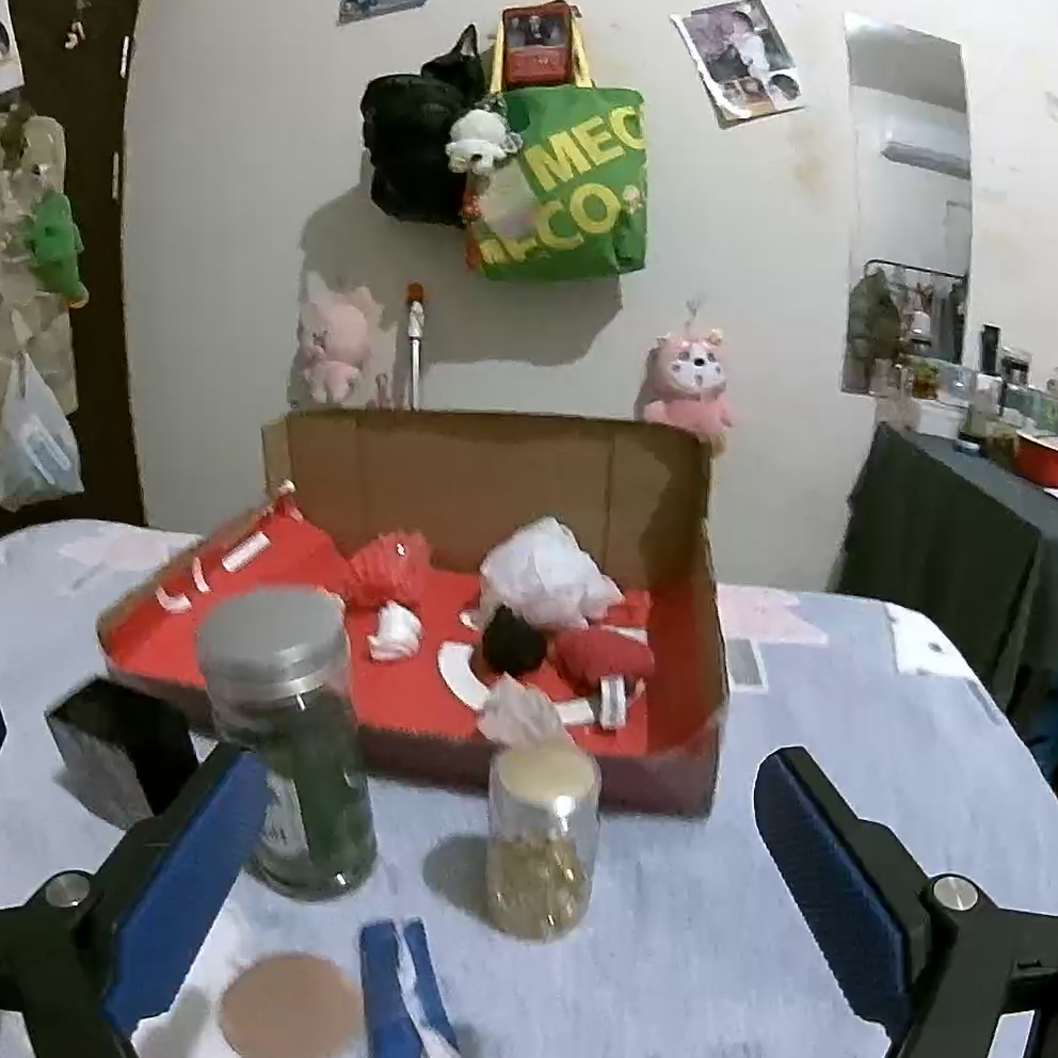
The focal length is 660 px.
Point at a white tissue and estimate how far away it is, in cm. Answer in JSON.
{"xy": [396, 635], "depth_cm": 42.1}
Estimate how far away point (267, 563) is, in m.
0.508
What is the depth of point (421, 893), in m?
0.261
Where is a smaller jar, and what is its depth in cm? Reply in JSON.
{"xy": [544, 788], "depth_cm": 22.1}
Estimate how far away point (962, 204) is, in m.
0.991
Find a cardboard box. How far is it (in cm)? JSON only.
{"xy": [461, 480], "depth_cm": 53.2}
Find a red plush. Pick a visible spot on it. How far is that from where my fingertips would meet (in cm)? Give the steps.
Where the fingertips would meet: pixel (512, 753), depth ≈ 12.9 cm
Red plush: pixel (390, 572), depth ≈ 47.1 cm
Ahead = object depth - fingertip depth = 47.1 - 12.9 = 34.2 cm
Right of the fingertips ≈ -8.5 cm
Down from the fingertips ≈ -3.7 cm
Straight-line distance = √(ahead² + right² + down²) = √(34.2² + (-8.5)² + (-3.7)²) = 35.4 cm
